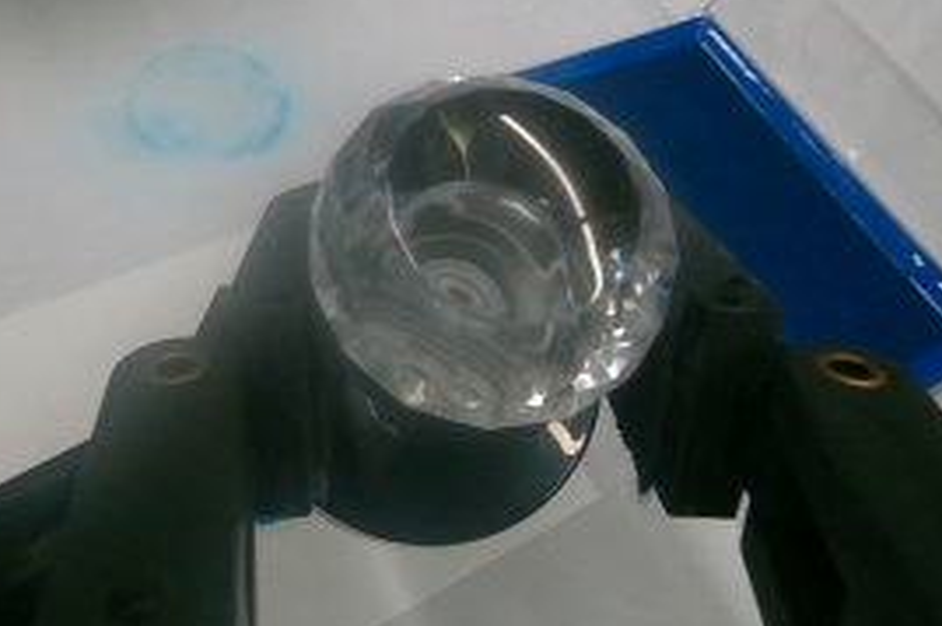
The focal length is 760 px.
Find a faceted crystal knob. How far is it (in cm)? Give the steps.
Pixel: (495, 253)
Endpoints: (313, 251), (674, 251)
Size in the image = 674 − 313 = 361 px
Real size ≈ 4.2 cm
Depth = focal length × real size ÷ size in the image = 760 × 4.2 ÷ 361 = 8.8 cm
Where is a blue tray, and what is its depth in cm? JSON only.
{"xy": [744, 162], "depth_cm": 22.9}
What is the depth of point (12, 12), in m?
0.240
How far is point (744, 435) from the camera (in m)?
0.082
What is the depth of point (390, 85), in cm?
24.5
